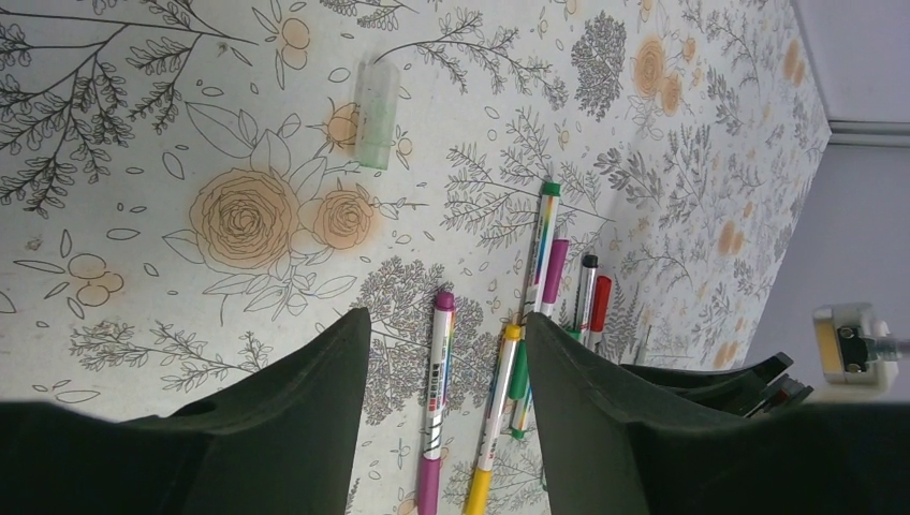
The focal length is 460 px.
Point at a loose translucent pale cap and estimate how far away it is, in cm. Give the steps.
Position in the image: (376, 114)
Edge pixels: (371, 168), (380, 60)
Apparent span = sqrt((380 - 371)^2 + (168 - 60)^2) = 108 px
Actual span ≈ 4.4 cm
Distance from the camera = focal length * actual span / apparent span = 460 * 4.4 / 108 = 18.7 cm
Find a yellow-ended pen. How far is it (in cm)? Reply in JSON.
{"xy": [488, 439], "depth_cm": 29.8}
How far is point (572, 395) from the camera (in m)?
0.092
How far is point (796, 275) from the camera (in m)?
0.692
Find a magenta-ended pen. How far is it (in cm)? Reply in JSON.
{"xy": [436, 408], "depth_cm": 25.8}
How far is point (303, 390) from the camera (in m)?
0.084
